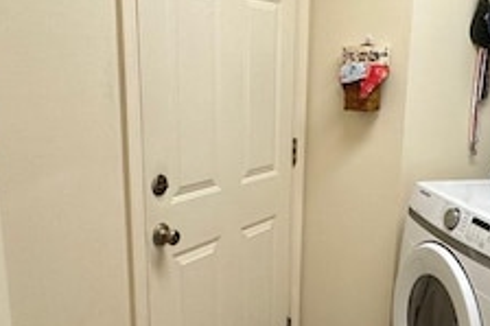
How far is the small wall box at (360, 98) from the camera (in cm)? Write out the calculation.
Opposite edges: (342, 97), (382, 97)
Physical span ≈ 15.0 cm
Apparent span = 382 - 342 = 40 px
Focal length ≈ 560 px
Depth = focal length · physical span / apparent span = 560 · 15.0 / 40 = 210.0 cm
